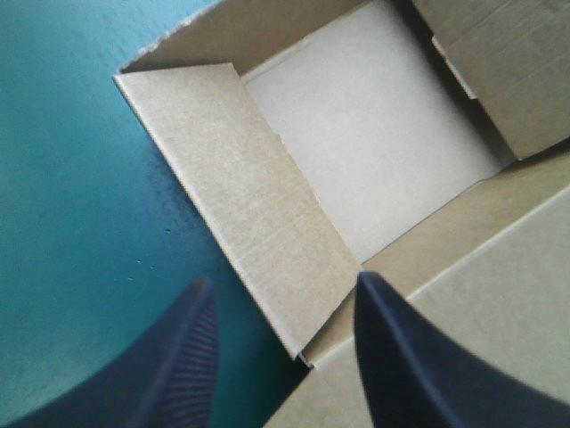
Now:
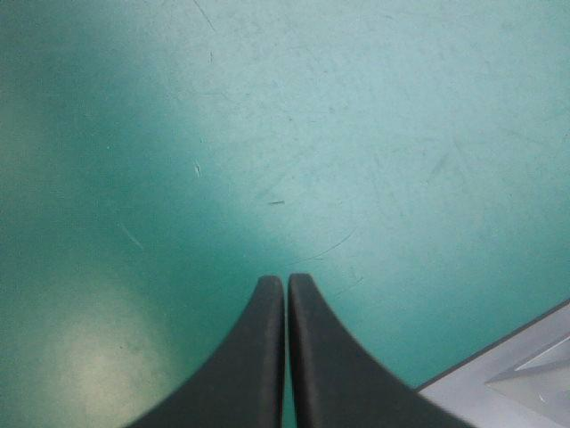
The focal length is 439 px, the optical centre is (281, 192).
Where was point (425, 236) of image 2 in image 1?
out of view
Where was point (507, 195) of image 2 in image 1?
out of view
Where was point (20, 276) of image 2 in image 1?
out of view
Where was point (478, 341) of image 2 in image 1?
out of view
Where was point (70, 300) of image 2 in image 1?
out of view
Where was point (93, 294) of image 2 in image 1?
out of view
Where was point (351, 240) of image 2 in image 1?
out of view
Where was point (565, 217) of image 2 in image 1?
out of view
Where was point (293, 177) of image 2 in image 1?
out of view
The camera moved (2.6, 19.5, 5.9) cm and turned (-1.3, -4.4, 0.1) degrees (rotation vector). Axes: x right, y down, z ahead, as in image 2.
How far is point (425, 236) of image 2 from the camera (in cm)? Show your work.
In image 1: out of view, so can't triangulate
Estimated depth: about 25.9 cm
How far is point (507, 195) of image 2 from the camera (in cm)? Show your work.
In image 1: out of view, so can't triangulate
Estimated depth: about 26.4 cm
